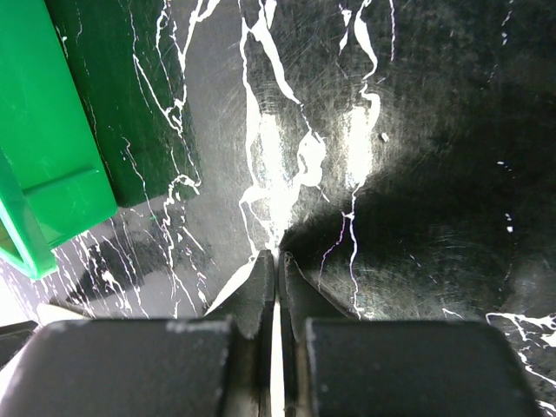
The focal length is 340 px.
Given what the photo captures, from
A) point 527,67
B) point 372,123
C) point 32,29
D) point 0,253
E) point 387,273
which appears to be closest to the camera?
point 527,67

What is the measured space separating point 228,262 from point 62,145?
0.371 feet

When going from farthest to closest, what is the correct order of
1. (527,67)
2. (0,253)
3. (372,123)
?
(0,253) > (372,123) > (527,67)

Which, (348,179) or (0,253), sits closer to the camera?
(348,179)

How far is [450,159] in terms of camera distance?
0.311 feet

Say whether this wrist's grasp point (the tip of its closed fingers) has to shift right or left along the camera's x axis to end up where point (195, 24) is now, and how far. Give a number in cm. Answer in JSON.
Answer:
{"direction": "left", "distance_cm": 3.0}

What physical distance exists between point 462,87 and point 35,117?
194mm

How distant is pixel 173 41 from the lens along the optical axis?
5.35 inches

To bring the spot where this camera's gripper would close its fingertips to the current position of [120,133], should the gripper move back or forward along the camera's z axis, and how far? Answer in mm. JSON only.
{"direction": "forward", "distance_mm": 39}

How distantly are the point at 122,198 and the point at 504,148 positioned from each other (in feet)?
0.69

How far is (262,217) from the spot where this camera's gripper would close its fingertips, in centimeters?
1.8

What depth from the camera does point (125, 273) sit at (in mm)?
275

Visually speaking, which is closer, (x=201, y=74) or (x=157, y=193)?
(x=201, y=74)

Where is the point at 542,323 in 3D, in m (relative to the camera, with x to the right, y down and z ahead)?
(0.077, 0.033, 0.099)

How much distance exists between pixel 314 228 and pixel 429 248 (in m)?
0.04

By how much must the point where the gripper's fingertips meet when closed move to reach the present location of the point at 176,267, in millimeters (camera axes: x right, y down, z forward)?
(-65, 16, 69)

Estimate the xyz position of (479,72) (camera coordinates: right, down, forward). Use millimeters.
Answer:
(48, -34, 82)

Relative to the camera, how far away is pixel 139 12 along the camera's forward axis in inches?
5.51

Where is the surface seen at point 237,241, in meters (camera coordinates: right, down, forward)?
(-0.022, 0.014, 0.169)

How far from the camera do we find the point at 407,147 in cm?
10.0

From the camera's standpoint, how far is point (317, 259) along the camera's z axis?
142 mm

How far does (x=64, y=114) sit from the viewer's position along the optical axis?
0.609 ft

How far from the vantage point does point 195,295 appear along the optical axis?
0.22 metres

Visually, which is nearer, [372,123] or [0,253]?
[372,123]

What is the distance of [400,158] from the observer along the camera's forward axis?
103mm

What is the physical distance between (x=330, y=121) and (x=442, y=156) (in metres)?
0.04

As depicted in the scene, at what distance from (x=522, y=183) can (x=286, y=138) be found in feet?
0.24
